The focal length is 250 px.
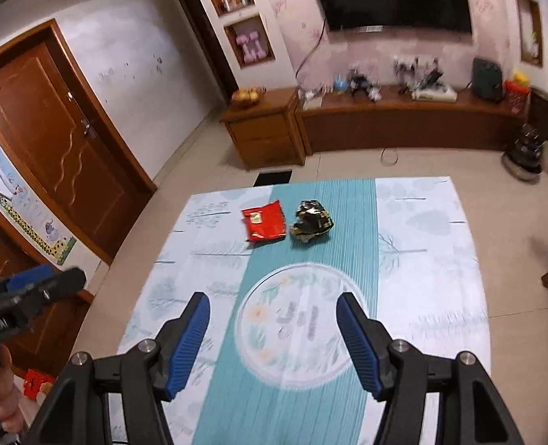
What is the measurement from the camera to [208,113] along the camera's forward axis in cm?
299.6

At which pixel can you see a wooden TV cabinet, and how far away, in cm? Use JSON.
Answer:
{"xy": [394, 118], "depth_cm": 135.4}

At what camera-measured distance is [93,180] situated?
5.545ft

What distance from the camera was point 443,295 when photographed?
288mm

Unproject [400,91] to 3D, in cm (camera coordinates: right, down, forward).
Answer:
(87.7, -91.8, 138.4)

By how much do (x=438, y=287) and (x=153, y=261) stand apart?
1.64 m

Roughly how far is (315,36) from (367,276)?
1.75 meters

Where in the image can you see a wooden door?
[52, 147]

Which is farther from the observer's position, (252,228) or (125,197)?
(125,197)

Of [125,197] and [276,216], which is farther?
[125,197]

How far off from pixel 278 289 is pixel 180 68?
3.02m

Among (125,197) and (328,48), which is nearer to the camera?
(328,48)

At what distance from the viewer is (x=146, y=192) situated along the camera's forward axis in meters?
2.16

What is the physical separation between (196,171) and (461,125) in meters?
2.18

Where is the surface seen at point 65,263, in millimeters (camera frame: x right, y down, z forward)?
(-1505, 277, 1298)

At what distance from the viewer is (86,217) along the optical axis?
5.372 ft

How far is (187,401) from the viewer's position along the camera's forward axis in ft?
0.96

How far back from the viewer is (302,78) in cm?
166.7

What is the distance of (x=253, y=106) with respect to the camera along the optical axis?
1503 mm

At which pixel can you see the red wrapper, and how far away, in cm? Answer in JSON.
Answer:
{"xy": [264, 226], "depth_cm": 47.5}
